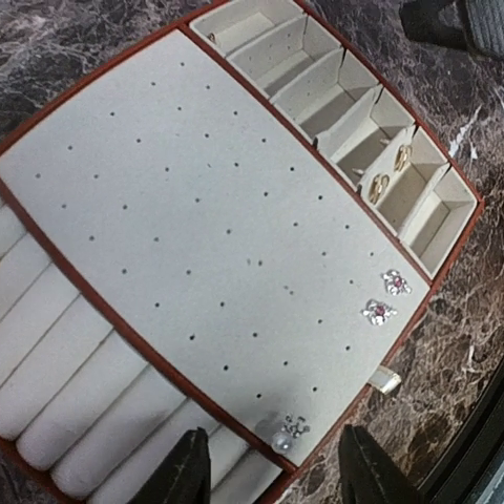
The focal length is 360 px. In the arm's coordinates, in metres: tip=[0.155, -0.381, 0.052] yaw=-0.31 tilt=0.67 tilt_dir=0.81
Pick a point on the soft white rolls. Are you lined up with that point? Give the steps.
Soft white rolls: pixel (45, 347)
Going straight down, the gripper lands at: (257, 428)
Error right in the picture: about -0.067 m
Error up in the picture: about 0.027 m
Picture right, in the arm's axes = (cos(yaw), sin(yaw)) = (cos(-0.31), sin(-0.31)) = (0.952, -0.305)
Picture up, in the arm's axes = (-sin(yaw), cos(yaw)) = (0.305, 0.952)
Move = error right * picture right + error up * picture up = -0.067 * (0.952, -0.305) + 0.027 * (0.305, 0.952) = (-0.056, 0.046) m
Goal = tip + move = (0.155, -0.381) + (-0.056, 0.046) = (0.099, -0.335) m
Distance to move = sqrt((-0.056)^2 + 0.046^2) = 0.072 m
Lined up (within 0.02 m)? 0.072 >= 0.02, so no
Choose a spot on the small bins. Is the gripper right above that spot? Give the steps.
Small bins: pixel (308, 84)
Going straight down, the gripper lands at: (257, 428)
Error right in the picture: about 0.024 m
Error up in the picture: about 0.134 m
Picture right, in the arm's axes = (cos(yaw), sin(yaw)) = (cos(-0.31), sin(-0.31)) = (0.952, -0.305)
Picture up, in the arm's axes = (-sin(yaw), cos(yaw)) = (0.305, 0.952)
Move = error right * picture right + error up * picture up = 0.024 * (0.952, -0.305) + 0.134 * (0.305, 0.952) = (0.064, 0.120) m
Goal = tip + move = (0.155, -0.381) + (0.064, 0.120) = (0.219, -0.261) m
Distance to move = sqrt(0.064^2 + 0.120^2) = 0.136 m
Lined up (within 0.02 m)? 0.136 >= 0.02, so no
